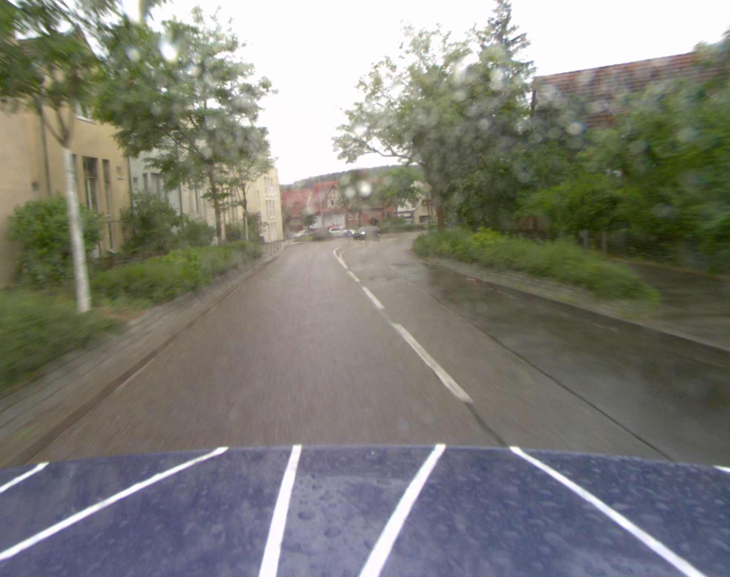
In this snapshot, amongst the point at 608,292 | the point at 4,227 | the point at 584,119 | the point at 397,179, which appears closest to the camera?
the point at 608,292

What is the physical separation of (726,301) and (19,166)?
15.5m

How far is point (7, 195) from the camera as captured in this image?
9489mm

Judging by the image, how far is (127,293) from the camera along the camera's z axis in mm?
6784

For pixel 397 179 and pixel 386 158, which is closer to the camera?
pixel 386 158

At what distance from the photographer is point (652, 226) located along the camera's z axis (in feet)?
37.9

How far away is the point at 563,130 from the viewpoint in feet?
83.0

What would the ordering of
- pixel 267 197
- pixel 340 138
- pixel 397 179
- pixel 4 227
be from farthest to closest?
pixel 397 179
pixel 267 197
pixel 340 138
pixel 4 227

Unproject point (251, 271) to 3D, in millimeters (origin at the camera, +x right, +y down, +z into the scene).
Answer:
(-4457, -643, 15878)

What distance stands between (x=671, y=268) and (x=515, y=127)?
58.0 ft

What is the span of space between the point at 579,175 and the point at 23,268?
2151cm

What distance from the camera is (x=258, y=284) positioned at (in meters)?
13.1

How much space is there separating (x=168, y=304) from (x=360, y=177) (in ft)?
204

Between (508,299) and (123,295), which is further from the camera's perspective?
(508,299)

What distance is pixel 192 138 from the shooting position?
1532 centimetres

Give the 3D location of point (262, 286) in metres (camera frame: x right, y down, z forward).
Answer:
(-3.16, -0.07, 12.59)

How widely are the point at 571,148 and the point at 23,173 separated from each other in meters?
25.0

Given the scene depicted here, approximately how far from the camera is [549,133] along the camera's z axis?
24.9 meters

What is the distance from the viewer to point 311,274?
16.4 meters

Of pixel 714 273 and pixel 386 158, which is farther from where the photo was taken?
pixel 386 158

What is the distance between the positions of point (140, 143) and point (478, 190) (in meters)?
16.5

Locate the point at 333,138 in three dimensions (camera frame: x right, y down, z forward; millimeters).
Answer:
(-1737, -7841, 21469)

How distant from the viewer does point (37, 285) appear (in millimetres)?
9334
